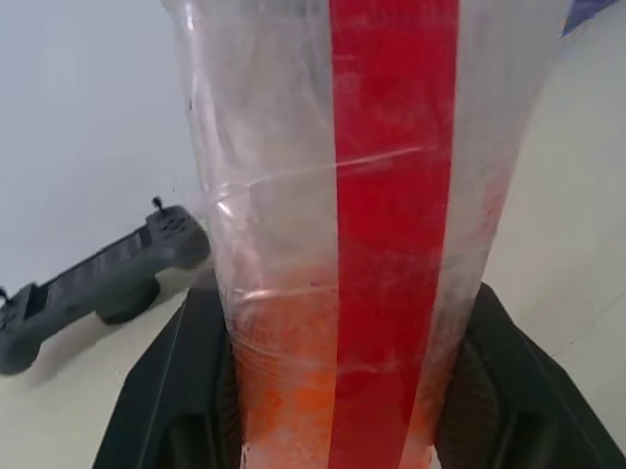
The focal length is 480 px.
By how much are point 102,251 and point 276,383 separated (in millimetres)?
414

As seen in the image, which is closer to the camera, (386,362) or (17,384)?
(386,362)

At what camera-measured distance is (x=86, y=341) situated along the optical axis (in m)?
0.42

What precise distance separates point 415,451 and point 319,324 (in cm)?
3.0

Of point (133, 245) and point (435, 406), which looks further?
point (133, 245)

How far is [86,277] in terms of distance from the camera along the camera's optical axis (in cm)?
40.3

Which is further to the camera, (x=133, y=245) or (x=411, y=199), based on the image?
(x=133, y=245)

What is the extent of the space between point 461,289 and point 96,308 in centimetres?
38.8

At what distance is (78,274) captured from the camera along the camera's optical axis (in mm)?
417

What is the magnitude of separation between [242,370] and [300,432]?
0.01 m

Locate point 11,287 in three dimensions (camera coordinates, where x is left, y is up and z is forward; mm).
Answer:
(317, -56, 481)

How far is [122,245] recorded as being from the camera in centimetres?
42.6

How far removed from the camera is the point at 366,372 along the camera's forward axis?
0.06m

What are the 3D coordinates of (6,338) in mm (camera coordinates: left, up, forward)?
(245, -84, 365)

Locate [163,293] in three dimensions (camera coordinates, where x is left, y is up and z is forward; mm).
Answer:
(137, -54, 431)

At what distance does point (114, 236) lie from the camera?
20.04 inches

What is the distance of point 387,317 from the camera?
0.200 ft

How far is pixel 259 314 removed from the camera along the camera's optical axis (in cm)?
6.2

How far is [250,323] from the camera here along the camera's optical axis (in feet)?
0.21

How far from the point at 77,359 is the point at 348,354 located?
16.31 inches
